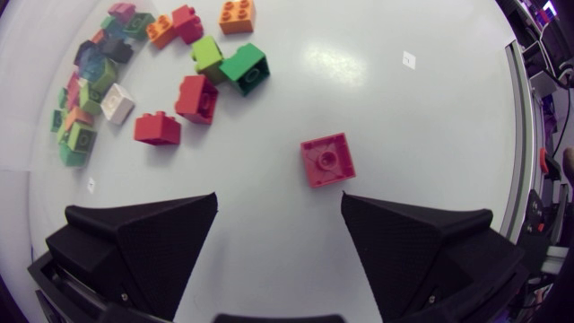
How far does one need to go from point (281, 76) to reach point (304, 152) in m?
0.07

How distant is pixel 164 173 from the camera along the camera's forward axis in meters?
0.17

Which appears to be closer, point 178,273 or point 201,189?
point 178,273

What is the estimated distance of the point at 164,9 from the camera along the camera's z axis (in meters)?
0.20

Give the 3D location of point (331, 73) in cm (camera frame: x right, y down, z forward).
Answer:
(4.6, -6.4, 16.6)

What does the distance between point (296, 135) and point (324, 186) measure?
0.148 ft

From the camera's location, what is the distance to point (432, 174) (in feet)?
0.48

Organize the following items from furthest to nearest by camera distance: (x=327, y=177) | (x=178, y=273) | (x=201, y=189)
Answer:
(x=201, y=189) → (x=327, y=177) → (x=178, y=273)

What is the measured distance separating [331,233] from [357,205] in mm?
76

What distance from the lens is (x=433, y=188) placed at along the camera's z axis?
143 millimetres

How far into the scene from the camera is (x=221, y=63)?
14.6 centimetres

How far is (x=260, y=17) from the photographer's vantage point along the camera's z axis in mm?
181

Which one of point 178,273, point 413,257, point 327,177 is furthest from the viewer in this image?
point 327,177

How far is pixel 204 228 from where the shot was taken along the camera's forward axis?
0.09m

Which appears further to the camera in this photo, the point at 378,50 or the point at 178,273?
the point at 378,50

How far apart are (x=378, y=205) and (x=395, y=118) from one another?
0.391 feet

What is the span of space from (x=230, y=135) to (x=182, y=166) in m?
0.05

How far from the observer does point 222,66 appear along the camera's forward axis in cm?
14.0

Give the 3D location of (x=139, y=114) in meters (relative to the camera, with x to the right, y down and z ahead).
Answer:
(-0.147, -0.034, 0.178)

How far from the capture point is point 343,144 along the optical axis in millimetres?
134

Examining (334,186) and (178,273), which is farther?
(334,186)

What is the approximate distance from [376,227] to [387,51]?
0.17 m

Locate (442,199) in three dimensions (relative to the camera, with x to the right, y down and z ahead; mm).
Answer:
(154, 50, 140)
